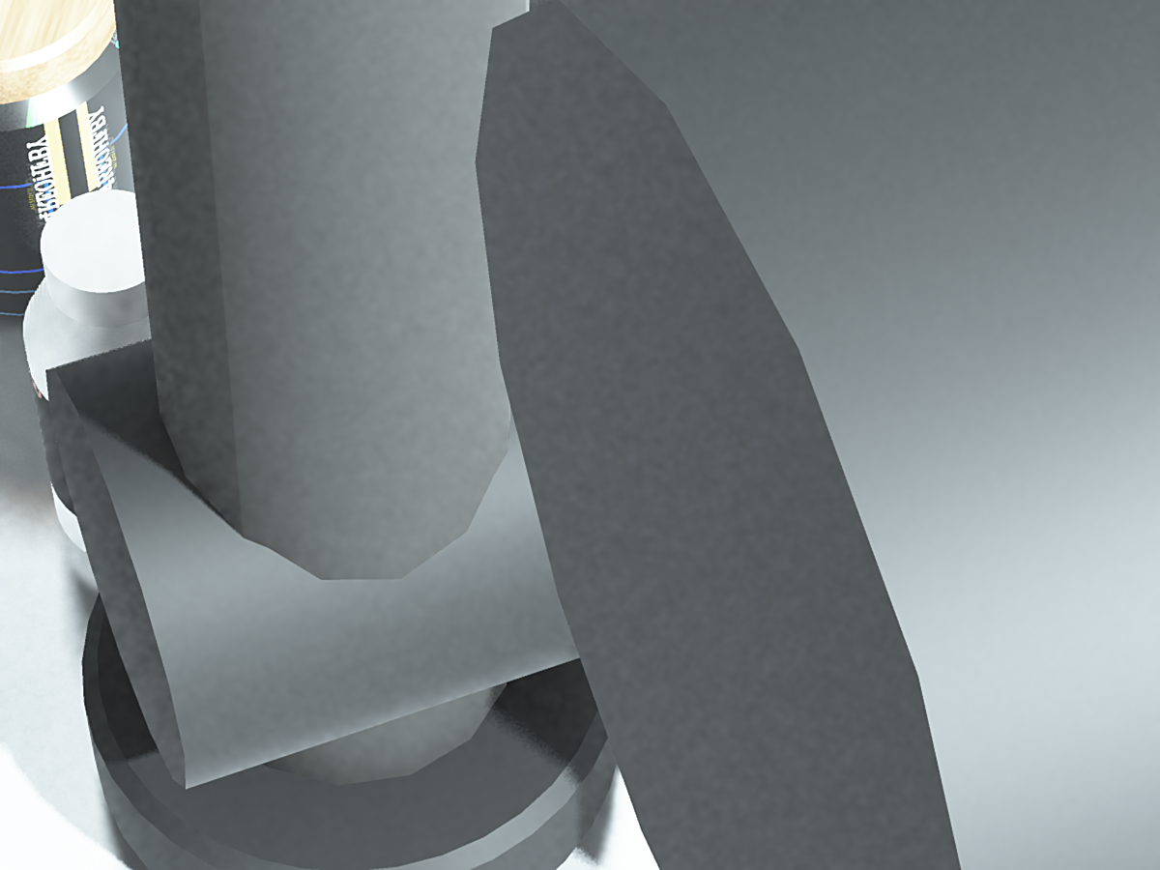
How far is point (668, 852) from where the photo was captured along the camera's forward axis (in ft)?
1.021

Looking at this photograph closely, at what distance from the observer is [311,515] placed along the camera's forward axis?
747 millimetres

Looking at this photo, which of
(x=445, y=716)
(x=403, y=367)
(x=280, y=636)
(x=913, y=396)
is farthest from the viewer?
(x=445, y=716)

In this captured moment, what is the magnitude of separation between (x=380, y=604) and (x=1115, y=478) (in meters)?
0.548

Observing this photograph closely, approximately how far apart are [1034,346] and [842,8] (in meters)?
0.031

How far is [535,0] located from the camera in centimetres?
99.6

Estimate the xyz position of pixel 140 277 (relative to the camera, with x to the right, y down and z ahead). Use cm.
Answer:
(-10.0, -3.6, 84.3)

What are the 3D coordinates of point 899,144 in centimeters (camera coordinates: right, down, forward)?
(2.1, -1.9, 24.1)

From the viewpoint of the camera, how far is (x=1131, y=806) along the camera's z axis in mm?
234

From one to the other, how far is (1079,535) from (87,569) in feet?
2.310

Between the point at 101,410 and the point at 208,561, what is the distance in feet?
0.133

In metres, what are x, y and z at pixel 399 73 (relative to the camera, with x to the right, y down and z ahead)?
(-0.030, -0.061, 0.625)

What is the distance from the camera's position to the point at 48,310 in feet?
2.818

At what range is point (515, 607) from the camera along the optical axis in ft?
2.586

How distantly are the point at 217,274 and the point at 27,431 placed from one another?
27.2cm

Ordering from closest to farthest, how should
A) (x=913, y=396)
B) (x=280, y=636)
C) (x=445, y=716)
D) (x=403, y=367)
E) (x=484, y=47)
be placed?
(x=913, y=396), (x=484, y=47), (x=403, y=367), (x=280, y=636), (x=445, y=716)

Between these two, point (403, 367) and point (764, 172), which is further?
point (403, 367)

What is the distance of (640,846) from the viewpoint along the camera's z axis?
0.874m

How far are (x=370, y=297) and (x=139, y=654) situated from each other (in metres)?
0.155

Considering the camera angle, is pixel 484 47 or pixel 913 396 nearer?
pixel 913 396

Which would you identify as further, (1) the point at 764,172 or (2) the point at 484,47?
(2) the point at 484,47

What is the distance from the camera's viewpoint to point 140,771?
0.844m

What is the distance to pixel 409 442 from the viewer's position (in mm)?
730
